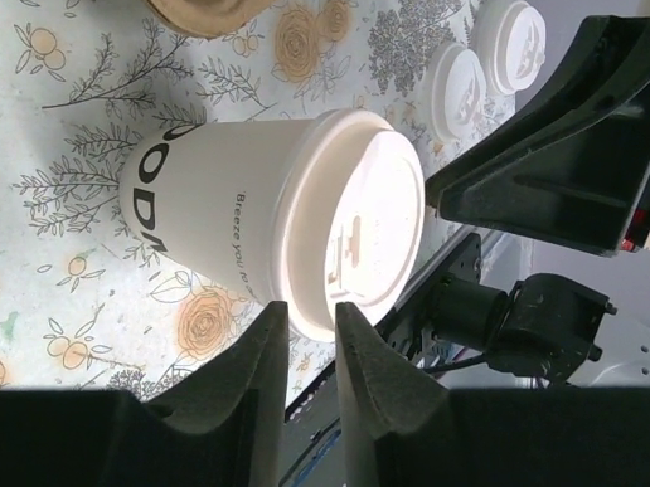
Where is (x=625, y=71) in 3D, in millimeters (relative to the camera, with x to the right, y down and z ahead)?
(124, -71, 222)

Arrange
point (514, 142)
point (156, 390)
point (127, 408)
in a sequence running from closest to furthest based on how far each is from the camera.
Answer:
point (127, 408), point (514, 142), point (156, 390)

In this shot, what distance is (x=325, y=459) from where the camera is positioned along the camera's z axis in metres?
0.441

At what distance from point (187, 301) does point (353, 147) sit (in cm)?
15.5

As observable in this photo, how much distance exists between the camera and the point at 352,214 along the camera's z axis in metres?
0.182

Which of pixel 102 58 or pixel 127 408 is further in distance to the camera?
pixel 102 58

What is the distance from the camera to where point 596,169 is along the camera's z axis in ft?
0.761

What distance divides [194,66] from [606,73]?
0.636 feet

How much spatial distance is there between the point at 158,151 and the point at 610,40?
20.9cm

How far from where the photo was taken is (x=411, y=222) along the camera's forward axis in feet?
0.736

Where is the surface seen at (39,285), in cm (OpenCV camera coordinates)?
(-12.0, 1.8, 22.7)

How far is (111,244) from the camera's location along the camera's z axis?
0.821 ft

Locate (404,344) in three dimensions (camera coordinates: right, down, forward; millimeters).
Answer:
(74, 94, 506)

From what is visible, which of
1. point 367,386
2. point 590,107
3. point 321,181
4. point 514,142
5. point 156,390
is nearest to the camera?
point 367,386

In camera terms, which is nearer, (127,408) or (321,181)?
(127,408)

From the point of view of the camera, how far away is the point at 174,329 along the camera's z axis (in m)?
0.292

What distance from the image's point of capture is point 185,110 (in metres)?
0.268

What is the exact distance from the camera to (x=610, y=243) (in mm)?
236

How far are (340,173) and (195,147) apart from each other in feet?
0.232

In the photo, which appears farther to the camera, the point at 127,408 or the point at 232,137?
the point at 232,137

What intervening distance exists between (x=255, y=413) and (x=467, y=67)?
1.511ft

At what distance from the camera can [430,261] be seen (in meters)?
0.539

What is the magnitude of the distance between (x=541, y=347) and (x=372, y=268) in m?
0.303
